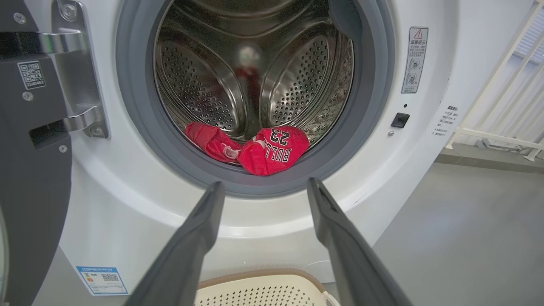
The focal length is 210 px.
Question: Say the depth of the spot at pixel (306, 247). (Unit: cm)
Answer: 40.1

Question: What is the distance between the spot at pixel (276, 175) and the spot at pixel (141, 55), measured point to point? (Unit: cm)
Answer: 24.7

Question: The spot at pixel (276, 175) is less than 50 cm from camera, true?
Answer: yes

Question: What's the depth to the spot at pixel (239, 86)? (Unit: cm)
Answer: 52.0

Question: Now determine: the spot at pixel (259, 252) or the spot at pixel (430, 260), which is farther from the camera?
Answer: spot at pixel (430, 260)

